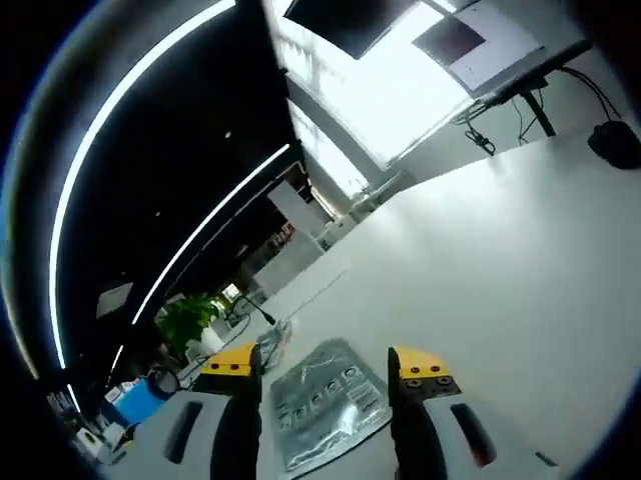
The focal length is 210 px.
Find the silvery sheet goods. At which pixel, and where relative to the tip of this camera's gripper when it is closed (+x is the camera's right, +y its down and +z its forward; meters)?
[326, 400], offset (-0.018, 0.078, 0.020)

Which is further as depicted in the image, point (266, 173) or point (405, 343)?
point (266, 173)

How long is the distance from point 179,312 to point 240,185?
3.463 m

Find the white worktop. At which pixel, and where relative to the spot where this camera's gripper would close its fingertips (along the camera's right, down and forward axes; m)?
[501,291], offset (0.114, -0.022, -0.008)

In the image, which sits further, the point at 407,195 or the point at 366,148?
the point at 366,148

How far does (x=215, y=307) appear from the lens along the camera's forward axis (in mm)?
858

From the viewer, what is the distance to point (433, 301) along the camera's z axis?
180 mm

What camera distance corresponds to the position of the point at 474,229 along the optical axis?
0.219 meters

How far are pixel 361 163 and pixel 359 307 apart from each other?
2266 millimetres

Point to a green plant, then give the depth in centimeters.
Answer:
[186,319], 70.7 centimeters

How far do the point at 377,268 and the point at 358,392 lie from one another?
0.807 feet

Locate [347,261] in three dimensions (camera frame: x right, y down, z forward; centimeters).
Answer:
(3.5, 4.0, 56.7)

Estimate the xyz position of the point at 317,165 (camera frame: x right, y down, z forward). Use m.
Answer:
(-0.337, -1.710, 4.243)

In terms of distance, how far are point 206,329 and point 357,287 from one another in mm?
823

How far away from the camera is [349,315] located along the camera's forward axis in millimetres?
283

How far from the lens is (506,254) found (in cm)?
14.3

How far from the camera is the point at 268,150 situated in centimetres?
348.4

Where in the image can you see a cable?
(598,92)

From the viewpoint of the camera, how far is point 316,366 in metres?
0.207

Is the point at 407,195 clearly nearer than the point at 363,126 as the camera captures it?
Yes

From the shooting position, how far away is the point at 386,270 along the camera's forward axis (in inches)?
12.78
